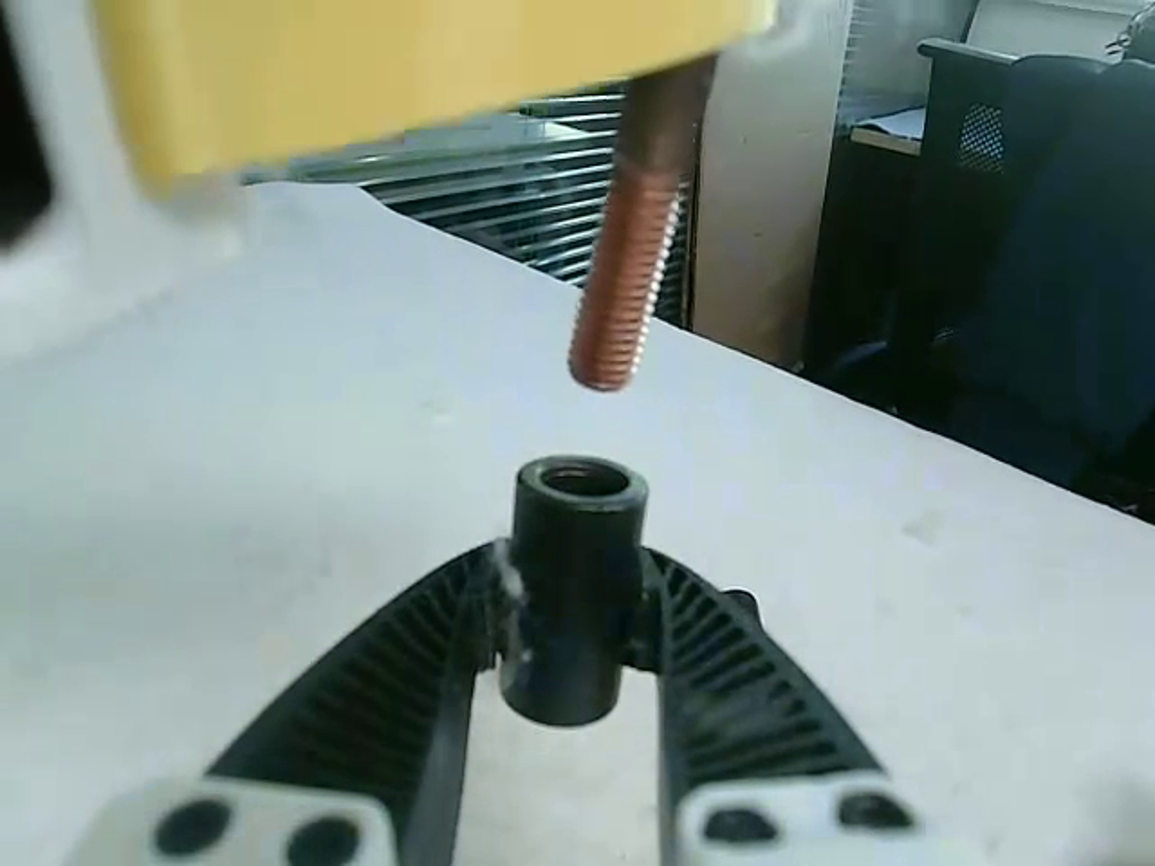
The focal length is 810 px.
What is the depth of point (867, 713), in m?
0.276
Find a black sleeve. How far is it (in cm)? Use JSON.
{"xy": [576, 561], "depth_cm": 12.1}
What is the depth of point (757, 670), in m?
0.101
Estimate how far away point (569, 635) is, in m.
0.124
